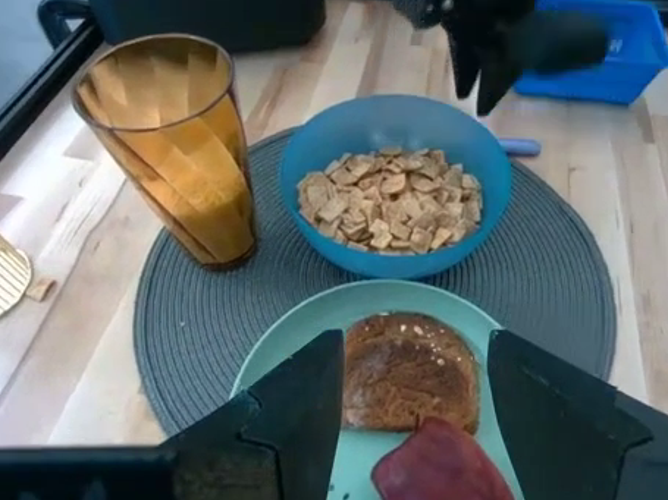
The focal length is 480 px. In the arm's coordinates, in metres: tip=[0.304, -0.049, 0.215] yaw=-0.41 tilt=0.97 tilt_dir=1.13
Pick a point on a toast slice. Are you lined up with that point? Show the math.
Toast slice: at (405, 370)
Going straight down, the gripper lands at: (384, 491)
Gap right in the image ≈ 0.017 m
Gap up in the image ≈ 0.078 m
Image right, in the arm's axes = (cos(yaw), sin(yaw)) = (cos(-0.41), sin(-0.41)) = (0.917, -0.399)
Image up, in the arm's axes = (-sin(yaw), cos(yaw)) = (0.399, 0.917)
Move = gap right × image right + gap up × image up = 0.017 × (0.917, -0.399) + 0.078 × (0.399, 0.917) = (0.047, 0.065) m
Target = tip + move = (0.304, -0.049) + (0.047, 0.065) = (0.351, 0.016) m
Length of the move = √(0.047² + 0.065²) = 0.080 m
Lined up (within 0.02 m)? 0.080 ≥ 0.02, so no
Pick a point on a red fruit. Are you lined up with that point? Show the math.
Red fruit: at (444, 475)
Going straight down, the gripper lands at: (384, 491)
Gap right in the image ≈ 0.030 m
Gap up in the image ≈ 0.006 m
Image right, in the arm's axes = (cos(yaw), sin(yaw)) = (cos(-0.41), sin(-0.41)) = (0.917, -0.399)
Image up, in the arm's axes = (-sin(yaw), cos(yaw)) = (0.399, 0.917)
Move = gap right × image right + gap up × image up = 0.030 × (0.917, -0.399) + 0.006 × (0.399, 0.917) = (0.030, -0.006) m
Target = tip + move = (0.304, -0.049) + (0.030, -0.006) = (0.334, -0.055) m
Length of the move = √(0.030² + (-0.006)²) = 0.031 m
Lined up (within 0.02 m)? 0.031 ≥ 0.02, so no
